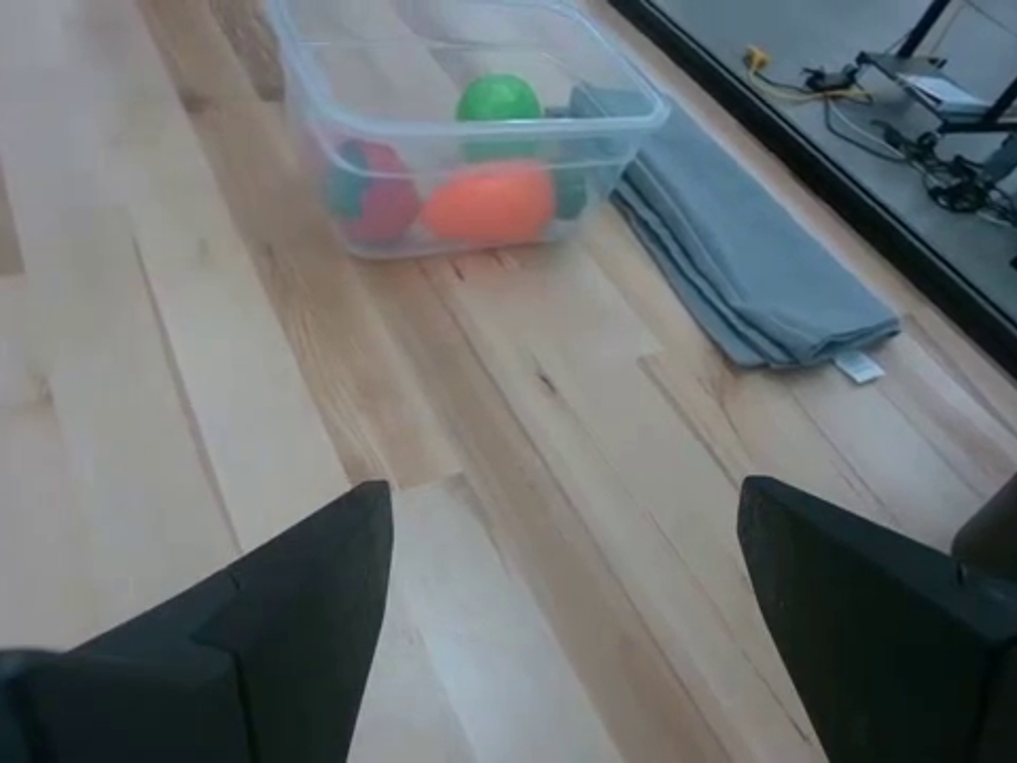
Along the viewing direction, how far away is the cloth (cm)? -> 37.9 cm
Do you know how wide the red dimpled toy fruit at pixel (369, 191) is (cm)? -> 4.0 cm
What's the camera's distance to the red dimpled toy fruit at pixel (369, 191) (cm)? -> 29.7 cm
